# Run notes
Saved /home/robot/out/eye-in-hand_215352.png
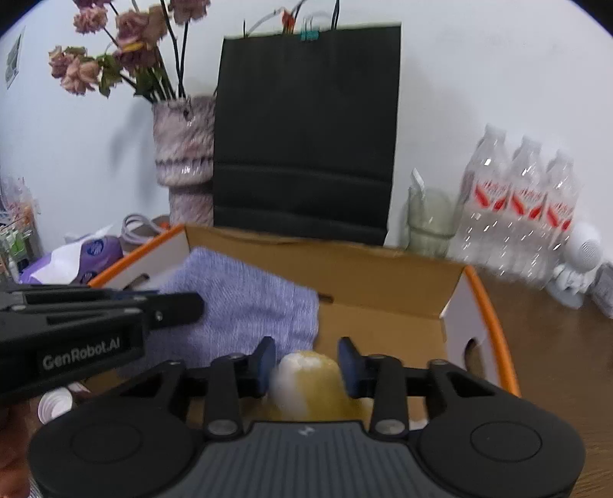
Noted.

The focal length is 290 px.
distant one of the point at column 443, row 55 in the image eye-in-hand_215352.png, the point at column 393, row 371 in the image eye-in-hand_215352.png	point at column 443, row 55 in the image eye-in-hand_215352.png
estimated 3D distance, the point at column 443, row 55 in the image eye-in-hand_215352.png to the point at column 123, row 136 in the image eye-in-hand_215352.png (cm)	72
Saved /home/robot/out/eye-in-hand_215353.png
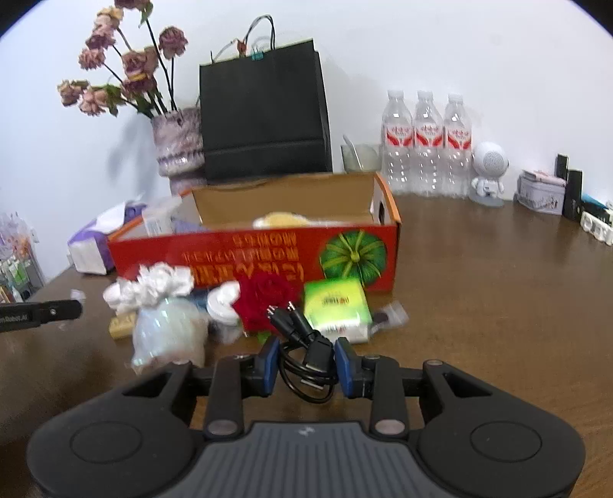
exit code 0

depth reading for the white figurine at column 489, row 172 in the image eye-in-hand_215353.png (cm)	46
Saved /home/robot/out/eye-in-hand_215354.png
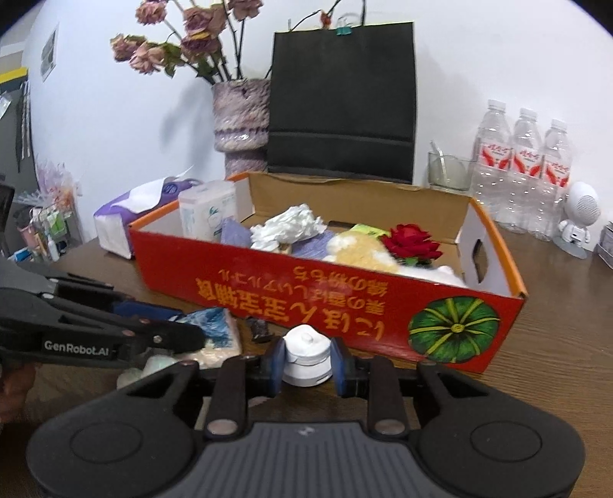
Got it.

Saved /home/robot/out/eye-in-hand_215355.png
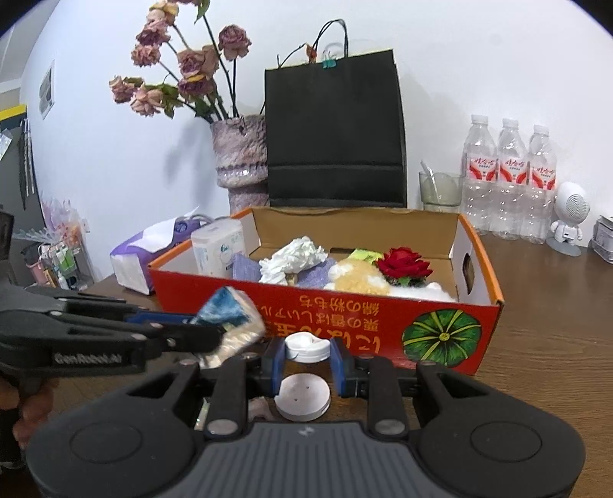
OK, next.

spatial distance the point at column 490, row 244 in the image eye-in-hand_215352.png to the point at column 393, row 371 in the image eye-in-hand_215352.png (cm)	38
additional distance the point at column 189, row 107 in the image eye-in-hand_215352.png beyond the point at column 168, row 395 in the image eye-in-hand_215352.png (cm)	28
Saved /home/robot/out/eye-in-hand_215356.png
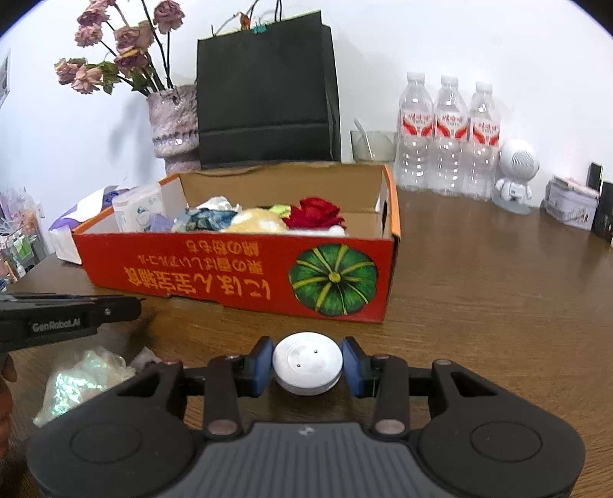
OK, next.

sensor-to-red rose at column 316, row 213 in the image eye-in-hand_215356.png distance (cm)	26
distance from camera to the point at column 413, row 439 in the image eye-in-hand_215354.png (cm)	5
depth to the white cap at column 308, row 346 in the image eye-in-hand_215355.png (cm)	14
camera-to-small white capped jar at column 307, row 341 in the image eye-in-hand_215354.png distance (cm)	14
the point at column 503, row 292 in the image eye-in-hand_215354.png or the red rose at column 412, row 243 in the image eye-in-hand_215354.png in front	point at column 503, row 292 in the image eye-in-hand_215354.png
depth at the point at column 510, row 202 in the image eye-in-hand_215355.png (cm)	41
